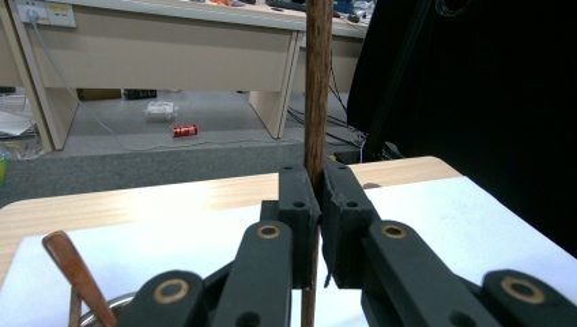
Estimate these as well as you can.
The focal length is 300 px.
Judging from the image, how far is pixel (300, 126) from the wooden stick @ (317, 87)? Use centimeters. 209.1cm
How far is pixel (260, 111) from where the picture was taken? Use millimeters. 2141mm
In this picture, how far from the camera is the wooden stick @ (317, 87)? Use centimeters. 9.4cm
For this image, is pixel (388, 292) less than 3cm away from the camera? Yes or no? no
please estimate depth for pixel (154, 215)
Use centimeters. 40.0cm
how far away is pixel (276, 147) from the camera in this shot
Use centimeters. 186.1cm
